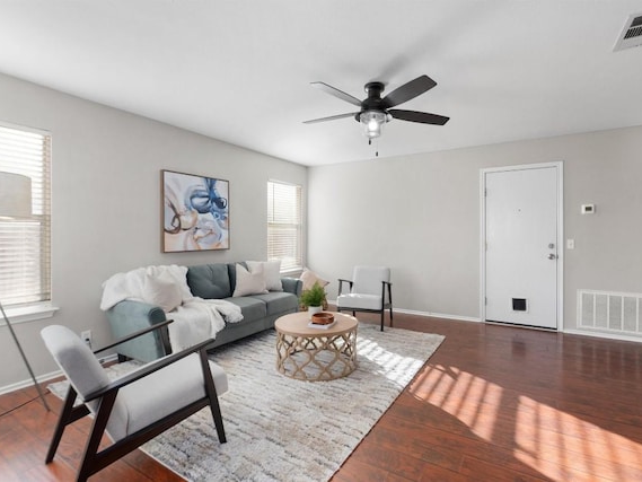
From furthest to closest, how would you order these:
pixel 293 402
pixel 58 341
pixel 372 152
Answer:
1. pixel 372 152
2. pixel 293 402
3. pixel 58 341

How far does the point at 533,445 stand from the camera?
2.01m

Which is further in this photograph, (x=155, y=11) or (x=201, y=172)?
(x=201, y=172)

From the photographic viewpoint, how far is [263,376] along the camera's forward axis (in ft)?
9.94

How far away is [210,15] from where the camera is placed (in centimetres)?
201

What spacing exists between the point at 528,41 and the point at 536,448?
2.58m

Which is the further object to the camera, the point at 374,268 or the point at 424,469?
the point at 374,268

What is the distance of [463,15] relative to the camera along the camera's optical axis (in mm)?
1928

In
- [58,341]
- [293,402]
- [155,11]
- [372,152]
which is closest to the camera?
[58,341]

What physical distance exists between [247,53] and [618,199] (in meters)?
4.50

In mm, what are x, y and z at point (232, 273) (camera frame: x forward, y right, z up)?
(4459, -1147, -429)

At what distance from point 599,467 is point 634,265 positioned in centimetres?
317

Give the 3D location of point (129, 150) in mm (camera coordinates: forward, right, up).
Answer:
(3637, -2022, 954)

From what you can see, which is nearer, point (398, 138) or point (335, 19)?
point (335, 19)

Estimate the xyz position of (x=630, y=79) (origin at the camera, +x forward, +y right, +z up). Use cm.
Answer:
(270, 257, 134)

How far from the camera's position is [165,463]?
6.28 ft

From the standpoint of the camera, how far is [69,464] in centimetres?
193

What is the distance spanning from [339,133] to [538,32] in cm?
245

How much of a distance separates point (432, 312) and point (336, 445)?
3.48 meters

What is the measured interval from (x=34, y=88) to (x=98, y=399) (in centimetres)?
281

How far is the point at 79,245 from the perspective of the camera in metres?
3.25

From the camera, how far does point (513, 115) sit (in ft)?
11.7

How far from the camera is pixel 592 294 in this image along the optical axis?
4090 mm
